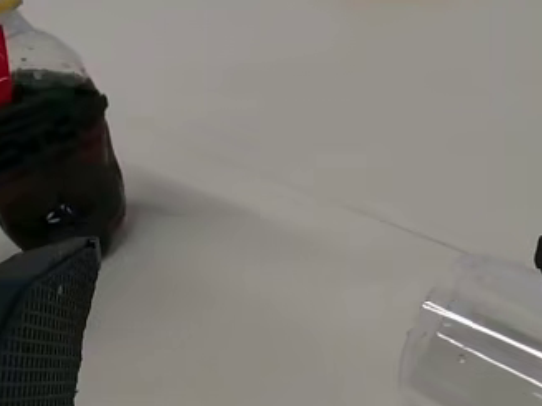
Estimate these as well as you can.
- more remote of the surface at column 247, row 391 and the surface at column 247, row 161: the surface at column 247, row 161
- more remote of the surface at column 25, row 325 and the surface at column 295, row 161: the surface at column 295, row 161
- more remote of the surface at column 78, row 333 and the surface at column 38, row 85: the surface at column 38, row 85
- the surface at column 60, row 229 z distance from camera: 31.7 cm
- 3D dist the surface at column 38, row 85 to the surface at column 247, row 391: 15.9 cm
